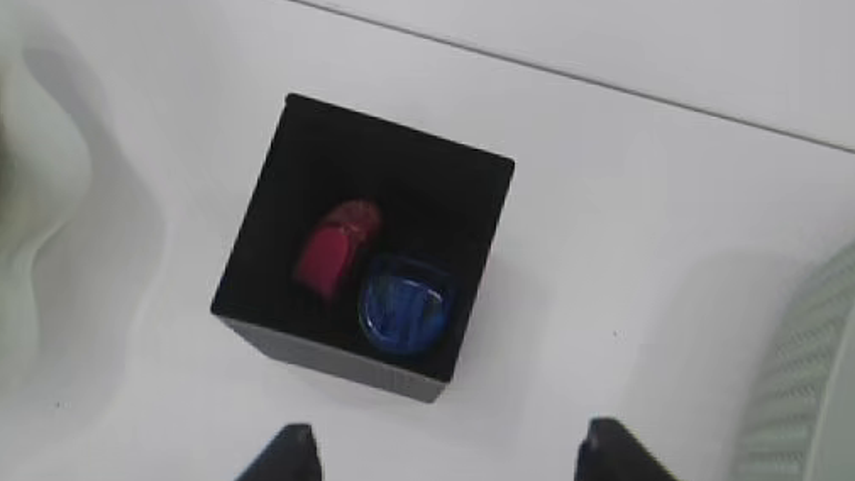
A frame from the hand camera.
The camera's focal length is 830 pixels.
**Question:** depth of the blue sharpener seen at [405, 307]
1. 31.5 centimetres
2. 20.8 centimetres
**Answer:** 1. 31.5 centimetres

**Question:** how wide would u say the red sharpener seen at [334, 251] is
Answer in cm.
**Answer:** 1.7 centimetres

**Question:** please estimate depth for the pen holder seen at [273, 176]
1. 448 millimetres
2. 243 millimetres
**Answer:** 2. 243 millimetres

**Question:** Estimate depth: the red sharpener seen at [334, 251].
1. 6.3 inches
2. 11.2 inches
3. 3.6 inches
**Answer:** 2. 11.2 inches

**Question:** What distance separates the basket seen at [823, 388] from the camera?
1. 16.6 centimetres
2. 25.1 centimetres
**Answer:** 2. 25.1 centimetres

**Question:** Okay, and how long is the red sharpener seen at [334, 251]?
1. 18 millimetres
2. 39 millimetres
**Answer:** 2. 39 millimetres

